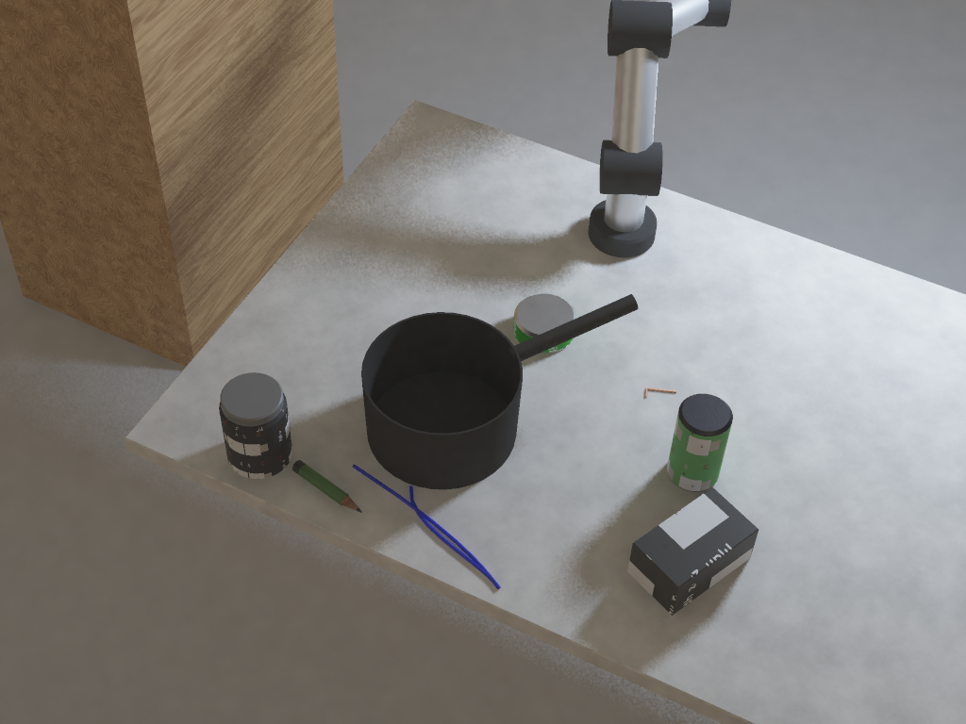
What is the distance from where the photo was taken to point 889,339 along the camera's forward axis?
79.98 inches

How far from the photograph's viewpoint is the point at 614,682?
8.126 feet

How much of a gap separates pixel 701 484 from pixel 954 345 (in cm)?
45.7

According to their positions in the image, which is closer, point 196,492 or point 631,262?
point 631,262

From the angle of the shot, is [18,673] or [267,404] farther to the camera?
[18,673]

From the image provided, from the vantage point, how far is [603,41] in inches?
142.52

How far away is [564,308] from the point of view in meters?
2.006

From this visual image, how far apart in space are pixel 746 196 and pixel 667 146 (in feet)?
0.755

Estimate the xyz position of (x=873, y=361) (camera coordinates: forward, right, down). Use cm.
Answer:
(200.5, 53.1, -0.1)

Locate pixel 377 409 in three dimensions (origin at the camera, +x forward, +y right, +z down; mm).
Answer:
(1780, -127, 58)

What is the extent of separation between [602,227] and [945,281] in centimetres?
128.7

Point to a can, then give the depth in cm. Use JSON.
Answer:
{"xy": [541, 317], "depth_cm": 199.4}

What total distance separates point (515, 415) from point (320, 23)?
1277 millimetres

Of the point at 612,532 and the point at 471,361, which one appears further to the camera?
the point at 471,361

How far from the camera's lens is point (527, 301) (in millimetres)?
2013

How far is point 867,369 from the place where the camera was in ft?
6.547

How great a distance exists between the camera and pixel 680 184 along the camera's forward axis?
329.0 centimetres

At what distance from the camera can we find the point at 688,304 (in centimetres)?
206.6
